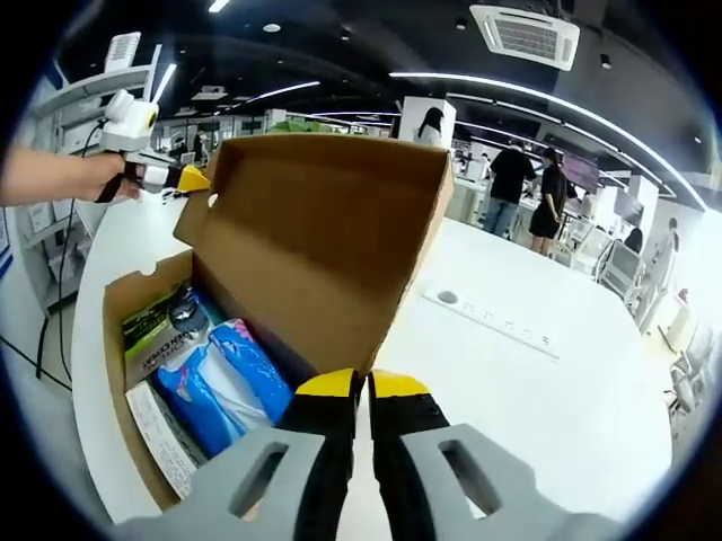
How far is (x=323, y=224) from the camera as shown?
0.177 meters

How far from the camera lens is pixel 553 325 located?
1.171ft

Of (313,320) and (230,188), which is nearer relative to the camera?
(313,320)

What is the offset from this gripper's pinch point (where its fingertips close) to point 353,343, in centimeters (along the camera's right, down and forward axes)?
(-1.6, -0.5, 2.2)

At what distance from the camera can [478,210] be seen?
2888 mm

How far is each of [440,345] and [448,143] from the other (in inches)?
225.73

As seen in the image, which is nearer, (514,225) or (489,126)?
(514,225)

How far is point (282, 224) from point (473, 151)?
21.421ft

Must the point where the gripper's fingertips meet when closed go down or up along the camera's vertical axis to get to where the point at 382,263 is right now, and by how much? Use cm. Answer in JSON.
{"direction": "up", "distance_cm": 5.7}

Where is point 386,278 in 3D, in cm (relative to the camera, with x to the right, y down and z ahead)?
(1.6, 0.8, 14.9)

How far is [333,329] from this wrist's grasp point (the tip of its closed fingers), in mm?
45

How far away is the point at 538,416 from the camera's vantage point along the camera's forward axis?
0.189 m

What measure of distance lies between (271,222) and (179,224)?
195mm

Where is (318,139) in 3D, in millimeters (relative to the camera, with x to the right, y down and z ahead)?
(-33, -100, 166)

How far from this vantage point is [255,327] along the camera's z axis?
0.196 m

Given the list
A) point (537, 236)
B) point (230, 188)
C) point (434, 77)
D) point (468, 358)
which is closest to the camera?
point (230, 188)

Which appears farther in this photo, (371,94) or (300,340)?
(371,94)

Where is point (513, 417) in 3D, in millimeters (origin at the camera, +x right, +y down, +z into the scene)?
(182, 180, 196)

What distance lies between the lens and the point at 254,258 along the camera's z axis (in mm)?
208

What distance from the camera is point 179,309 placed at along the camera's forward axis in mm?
215

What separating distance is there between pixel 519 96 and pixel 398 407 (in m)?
5.113

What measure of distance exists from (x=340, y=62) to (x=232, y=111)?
3.589 meters

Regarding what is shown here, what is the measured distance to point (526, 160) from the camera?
1.911m

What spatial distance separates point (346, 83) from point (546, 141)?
4.962 meters

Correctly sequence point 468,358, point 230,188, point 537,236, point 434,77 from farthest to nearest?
point 434,77
point 537,236
point 468,358
point 230,188

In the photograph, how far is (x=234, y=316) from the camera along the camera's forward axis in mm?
220

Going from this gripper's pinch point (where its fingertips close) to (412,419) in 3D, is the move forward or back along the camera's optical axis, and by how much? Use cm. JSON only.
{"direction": "back", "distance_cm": 5.9}
